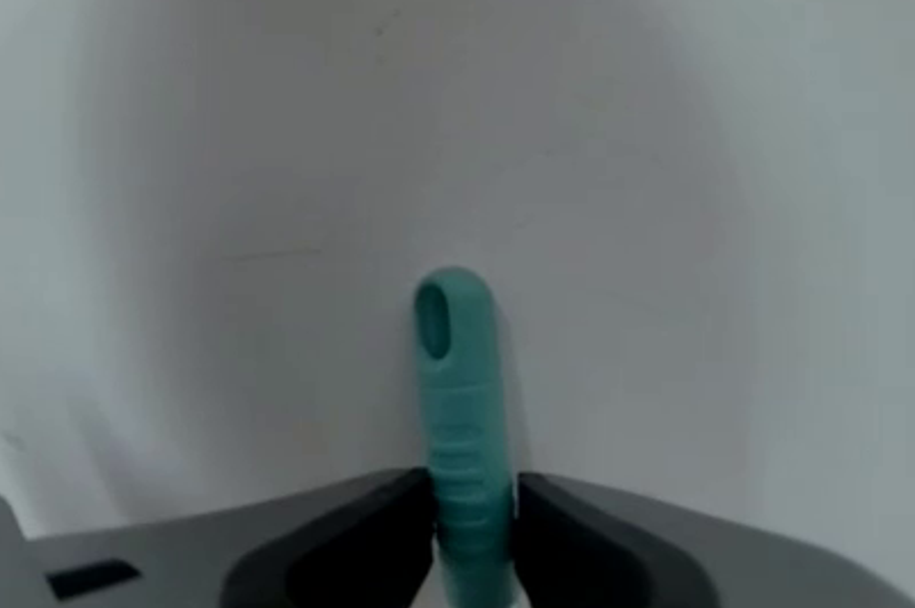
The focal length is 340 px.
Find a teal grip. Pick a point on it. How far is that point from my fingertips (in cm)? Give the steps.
Where the fingertips would meet: at (456, 458), depth ≈ 10.7 cm
Teal grip: at (458, 357), depth ≈ 9.4 cm
Ahead = object depth - fingertip depth = 9.4 - 10.7 = -1.3 cm
Right of the fingertips ≈ 0.2 cm
Down from the fingertips ≈ -3.6 cm
Distance = sqrt(ahead^2 + right^2 + down^2) = sqrt((-1.3)^2 + 0.2^2 + (-3.6)^2) = 3.8 cm
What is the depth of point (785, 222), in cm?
9.8
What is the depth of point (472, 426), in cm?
9.4
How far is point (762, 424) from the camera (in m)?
0.107
